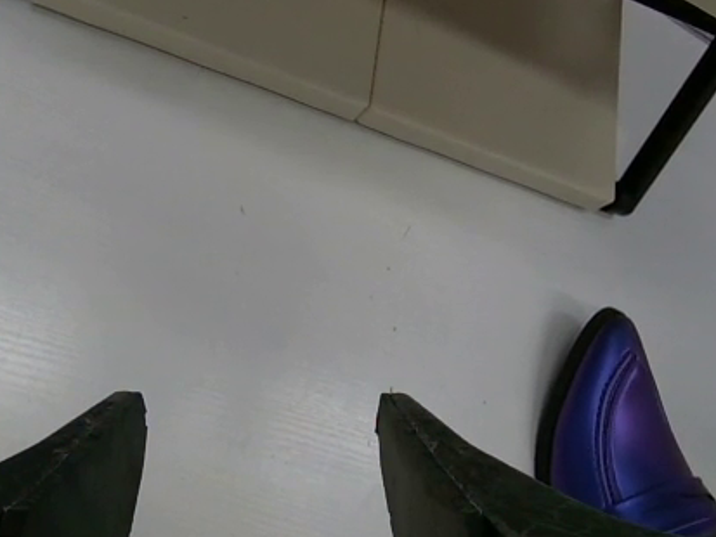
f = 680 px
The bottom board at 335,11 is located 40.0 cm from the end effector's fingertips.
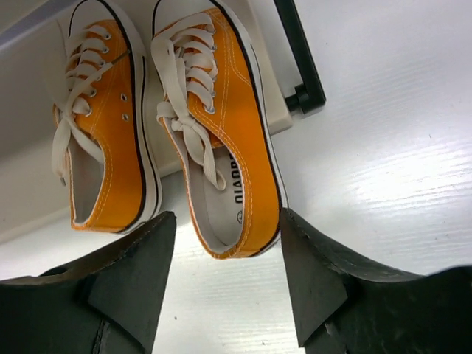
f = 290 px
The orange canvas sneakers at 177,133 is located 7.8 cm from the end effector's fingertips.
